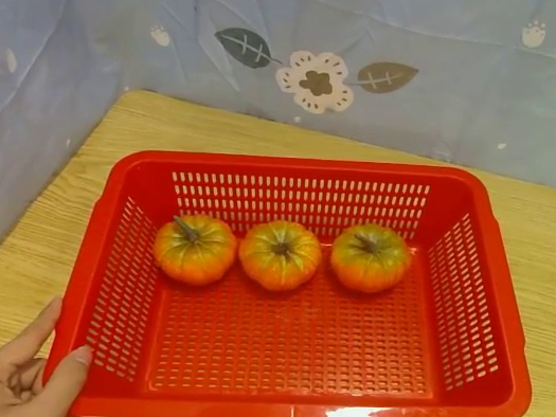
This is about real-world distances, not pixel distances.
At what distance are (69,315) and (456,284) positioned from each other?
327 millimetres

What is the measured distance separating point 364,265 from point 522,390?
0.598 feet

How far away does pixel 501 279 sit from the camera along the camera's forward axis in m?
0.39

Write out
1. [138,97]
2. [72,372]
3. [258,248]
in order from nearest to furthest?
[72,372], [258,248], [138,97]

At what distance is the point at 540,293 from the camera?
0.49 meters

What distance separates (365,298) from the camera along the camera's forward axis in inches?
19.13

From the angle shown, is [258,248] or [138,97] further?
[138,97]

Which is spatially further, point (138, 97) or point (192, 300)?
point (138, 97)

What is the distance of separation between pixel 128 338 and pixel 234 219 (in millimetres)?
161

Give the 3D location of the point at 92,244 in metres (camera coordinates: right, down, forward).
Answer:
(-0.149, 0.033, 0.414)

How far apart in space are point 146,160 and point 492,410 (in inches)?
14.51

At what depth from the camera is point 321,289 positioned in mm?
492

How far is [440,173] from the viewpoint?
46.2 centimetres

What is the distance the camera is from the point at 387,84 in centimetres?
56.8

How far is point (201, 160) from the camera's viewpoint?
0.47 metres

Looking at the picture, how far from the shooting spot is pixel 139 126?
2.130ft

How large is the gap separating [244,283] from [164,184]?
0.429 ft

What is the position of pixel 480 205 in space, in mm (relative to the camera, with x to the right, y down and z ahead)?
(187, -4, 446)

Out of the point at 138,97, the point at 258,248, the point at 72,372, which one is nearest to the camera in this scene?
the point at 72,372

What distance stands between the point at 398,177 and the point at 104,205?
267 mm

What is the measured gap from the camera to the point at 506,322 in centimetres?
36.5

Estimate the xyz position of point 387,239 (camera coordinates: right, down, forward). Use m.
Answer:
(0.107, 0.034, 0.475)
